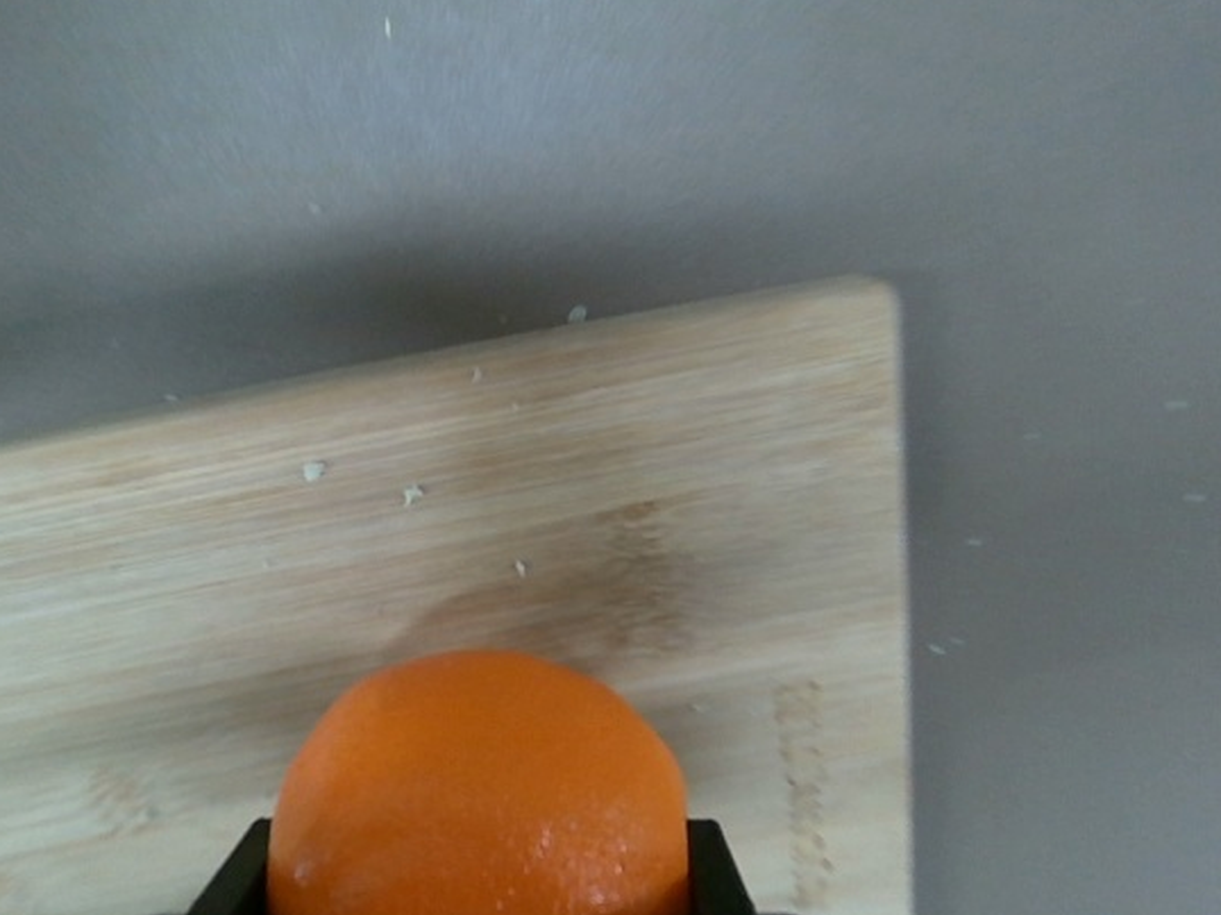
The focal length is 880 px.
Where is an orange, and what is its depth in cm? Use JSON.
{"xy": [480, 870], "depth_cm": 11.8}
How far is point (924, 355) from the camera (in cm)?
18.4
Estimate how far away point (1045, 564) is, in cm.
20.5
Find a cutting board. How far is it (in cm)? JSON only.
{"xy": [82, 639], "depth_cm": 17.8}
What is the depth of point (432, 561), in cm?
17.7
